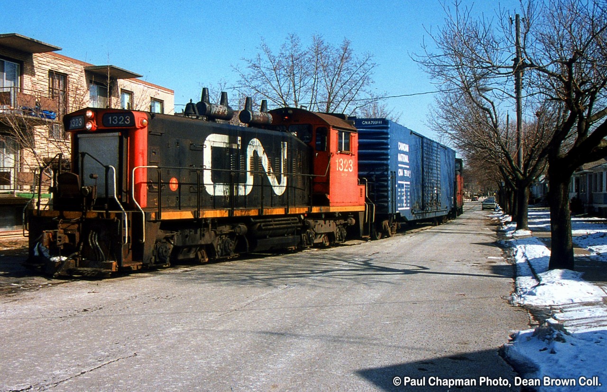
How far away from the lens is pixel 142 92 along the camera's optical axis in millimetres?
25391

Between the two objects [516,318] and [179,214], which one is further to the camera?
[179,214]

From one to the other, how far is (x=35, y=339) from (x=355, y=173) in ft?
41.8

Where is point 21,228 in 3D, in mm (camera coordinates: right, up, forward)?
(-10395, -1178, 19391)

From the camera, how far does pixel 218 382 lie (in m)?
4.69

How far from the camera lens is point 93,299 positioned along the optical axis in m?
8.20

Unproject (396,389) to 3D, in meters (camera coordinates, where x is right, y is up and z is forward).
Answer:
(0.82, -1.71, 4.64)

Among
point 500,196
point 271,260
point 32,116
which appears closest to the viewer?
point 271,260

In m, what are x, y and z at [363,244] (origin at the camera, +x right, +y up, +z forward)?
(2.01, -1.64, 17.75)

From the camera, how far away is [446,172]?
3058 centimetres

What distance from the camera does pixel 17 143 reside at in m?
19.1

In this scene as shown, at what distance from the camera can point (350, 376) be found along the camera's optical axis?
4910mm

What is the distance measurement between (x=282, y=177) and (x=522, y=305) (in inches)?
306

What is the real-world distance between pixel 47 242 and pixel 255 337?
5538 mm

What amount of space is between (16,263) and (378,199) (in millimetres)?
11986

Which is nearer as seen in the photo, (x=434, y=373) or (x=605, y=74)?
(x=434, y=373)

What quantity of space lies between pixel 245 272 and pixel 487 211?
2170 inches

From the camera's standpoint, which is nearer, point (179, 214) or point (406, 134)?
point (179, 214)

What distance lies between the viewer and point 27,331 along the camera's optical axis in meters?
6.32

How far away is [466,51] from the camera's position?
13.6m

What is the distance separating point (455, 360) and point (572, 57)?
851cm

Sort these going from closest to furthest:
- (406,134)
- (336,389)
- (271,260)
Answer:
(336,389) < (271,260) < (406,134)

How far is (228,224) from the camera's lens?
1269 centimetres
